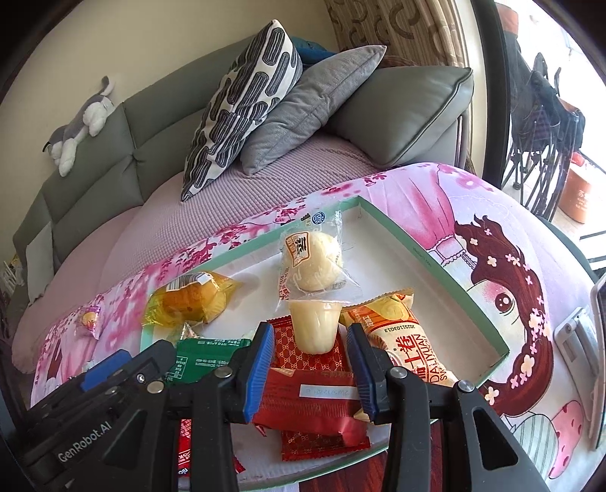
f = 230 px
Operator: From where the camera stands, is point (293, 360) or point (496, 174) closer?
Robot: Point (293, 360).
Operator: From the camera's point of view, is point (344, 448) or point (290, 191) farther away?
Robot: Point (290, 191).
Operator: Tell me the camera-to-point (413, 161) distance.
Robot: 35.9cm.
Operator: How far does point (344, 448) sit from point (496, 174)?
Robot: 98.5cm.
